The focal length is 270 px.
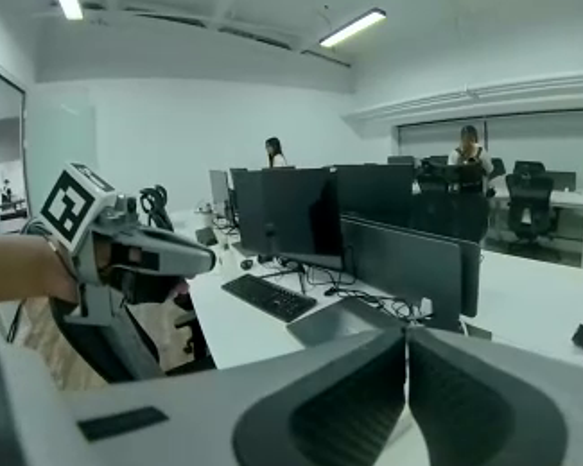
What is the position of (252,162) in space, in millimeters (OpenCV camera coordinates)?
(-679, -1139, 4589)

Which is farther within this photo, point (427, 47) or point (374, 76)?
point (374, 76)

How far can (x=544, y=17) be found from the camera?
1.602 metres

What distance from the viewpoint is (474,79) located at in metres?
2.748

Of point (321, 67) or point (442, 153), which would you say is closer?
point (442, 153)

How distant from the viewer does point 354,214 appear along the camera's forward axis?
1349 millimetres

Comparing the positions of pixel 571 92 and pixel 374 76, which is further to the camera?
pixel 374 76

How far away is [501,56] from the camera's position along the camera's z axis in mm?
2291

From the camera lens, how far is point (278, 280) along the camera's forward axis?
4.063 feet

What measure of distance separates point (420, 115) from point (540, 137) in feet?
6.896

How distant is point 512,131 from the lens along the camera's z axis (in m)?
2.692

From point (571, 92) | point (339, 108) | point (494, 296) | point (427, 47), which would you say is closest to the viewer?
point (494, 296)

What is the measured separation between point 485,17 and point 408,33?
1.410m

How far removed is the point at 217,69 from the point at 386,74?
9.592 ft

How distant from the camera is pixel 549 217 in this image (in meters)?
1.894

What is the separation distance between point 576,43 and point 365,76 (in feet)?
12.805

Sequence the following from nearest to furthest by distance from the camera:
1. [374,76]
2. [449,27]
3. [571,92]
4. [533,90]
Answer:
1. [571,92]
2. [533,90]
3. [449,27]
4. [374,76]

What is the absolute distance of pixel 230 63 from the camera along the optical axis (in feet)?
13.855

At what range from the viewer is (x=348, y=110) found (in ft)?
17.073

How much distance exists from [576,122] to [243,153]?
4.913 metres

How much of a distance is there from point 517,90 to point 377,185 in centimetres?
270.4

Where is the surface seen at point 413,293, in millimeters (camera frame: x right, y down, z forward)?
(379, 206, 816)

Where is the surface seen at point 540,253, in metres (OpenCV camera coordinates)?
(2.903, 0.358, 2.334)
